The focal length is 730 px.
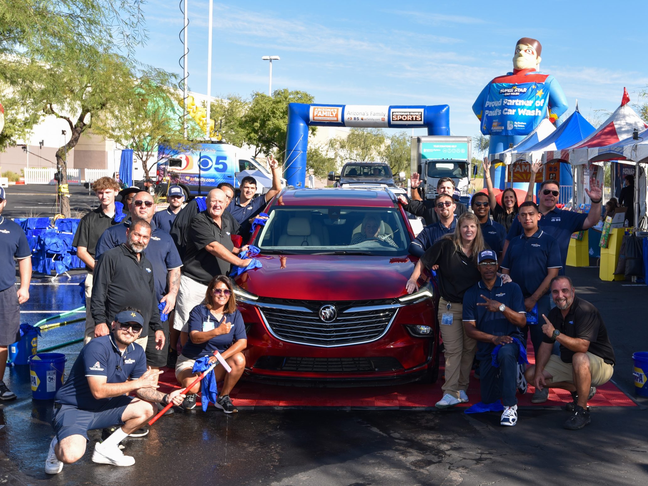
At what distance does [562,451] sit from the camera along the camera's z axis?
16.8 feet

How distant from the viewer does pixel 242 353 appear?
5.90m

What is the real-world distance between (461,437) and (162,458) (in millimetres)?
2159

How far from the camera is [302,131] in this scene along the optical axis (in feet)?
93.7

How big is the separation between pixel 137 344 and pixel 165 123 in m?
19.2

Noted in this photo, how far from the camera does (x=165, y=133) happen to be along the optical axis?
76.4 feet

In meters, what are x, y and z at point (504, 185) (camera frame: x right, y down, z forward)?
(6.71, -2.13, 27.40)

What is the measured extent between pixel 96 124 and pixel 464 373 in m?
18.9

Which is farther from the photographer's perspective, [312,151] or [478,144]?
[478,144]

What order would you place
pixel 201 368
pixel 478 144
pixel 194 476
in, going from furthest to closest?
pixel 478 144 > pixel 201 368 > pixel 194 476

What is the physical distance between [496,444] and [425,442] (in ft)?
1.66

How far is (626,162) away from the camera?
64.8 feet

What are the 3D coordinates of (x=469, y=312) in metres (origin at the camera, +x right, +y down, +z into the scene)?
(1.18, 0.57, 6.00)

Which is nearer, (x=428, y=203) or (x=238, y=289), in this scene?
(x=238, y=289)

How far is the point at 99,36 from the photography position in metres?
13.0

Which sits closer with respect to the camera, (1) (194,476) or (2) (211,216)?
(1) (194,476)

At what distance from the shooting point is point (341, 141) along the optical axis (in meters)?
62.3

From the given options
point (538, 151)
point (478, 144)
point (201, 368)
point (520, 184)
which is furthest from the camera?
point (478, 144)

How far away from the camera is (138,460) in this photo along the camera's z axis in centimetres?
490

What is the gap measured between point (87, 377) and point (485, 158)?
5.66 meters

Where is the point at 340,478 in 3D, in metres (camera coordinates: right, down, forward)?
(0.10, 1.48, 4.61)

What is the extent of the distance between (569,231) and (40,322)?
5901 millimetres

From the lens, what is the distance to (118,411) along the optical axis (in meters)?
4.77
